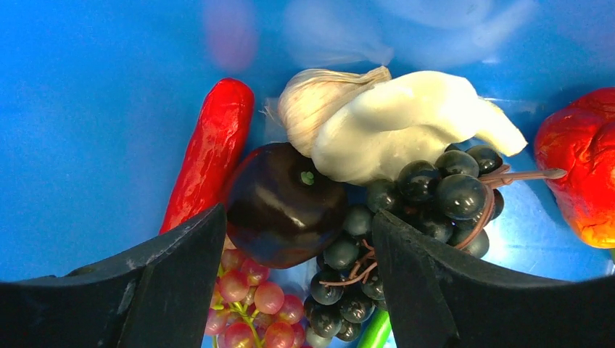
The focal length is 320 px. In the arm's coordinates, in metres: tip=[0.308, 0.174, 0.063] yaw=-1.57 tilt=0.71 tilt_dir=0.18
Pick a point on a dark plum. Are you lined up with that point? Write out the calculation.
Dark plum: at (284, 204)
Going straight down, the gripper lands at: (297, 216)
Gap right in the picture ≈ -0.004 m
Gap up in the picture ≈ 0.007 m
Picture right, in the arm's axes = (cos(yaw), sin(yaw)) = (cos(-1.57), sin(-1.57)) = (0.001, -1.000)
Picture up, in the arm's axes = (-sin(yaw), cos(yaw)) = (1.000, 0.001)
Move = gap right × picture right + gap up × picture up = -0.004 × (0.001, -1.000) + 0.007 × (1.000, 0.001) = (0.007, 0.004) m
New position = tip + move = (0.308, 0.174) + (0.007, 0.004) = (0.315, 0.178) m
Distance to move = √(0.007² + 0.004²) = 0.008 m
Lined up (within 0.02 m)? 0.008 < 0.02, so yes
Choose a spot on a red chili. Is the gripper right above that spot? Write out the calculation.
Red chili: at (210, 152)
Going straight down, the gripper lands at: (297, 216)
Gap right in the picture ≈ -0.050 m
Gap up in the picture ≈ 0.028 m
Picture right, in the arm's axes = (cos(yaw), sin(yaw)) = (cos(-1.57), sin(-1.57)) = (0.001, -1.000)
Picture up, in the arm's axes = (-sin(yaw), cos(yaw)) = (1.000, 0.001)
Move = gap right × picture right + gap up × picture up = -0.050 × (0.001, -1.000) + 0.028 × (1.000, 0.001) = (0.028, 0.050) m
New position = tip + move = (0.308, 0.174) + (0.028, 0.050) = (0.336, 0.224) m
Distance to move = √(0.028² + 0.050²) = 0.057 m
Lined up (within 0.02 m)? 0.057 ≥ 0.02, so no
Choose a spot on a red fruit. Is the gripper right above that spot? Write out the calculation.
Red fruit: at (580, 174)
Going straight down, the gripper lands at: (297, 216)
Gap right in the picture ≈ 0.122 m
Gap up in the picture ≈ 0.022 m
Picture right, in the arm's axes = (cos(yaw), sin(yaw)) = (cos(-1.57), sin(-1.57)) = (0.001, -1.000)
Picture up, in the arm's axes = (-sin(yaw), cos(yaw)) = (1.000, 0.001)
Move = gap right × picture right + gap up × picture up = 0.122 × (0.001, -1.000) + 0.022 × (1.000, 0.001) = (0.022, -0.122) m
New position = tip + move = (0.308, 0.174) + (0.022, -0.122) = (0.330, 0.052) m
Distance to move = √(0.022² + (-0.122)²) = 0.124 m
Lined up (within 0.02 m)? 0.124 ≥ 0.02, so no
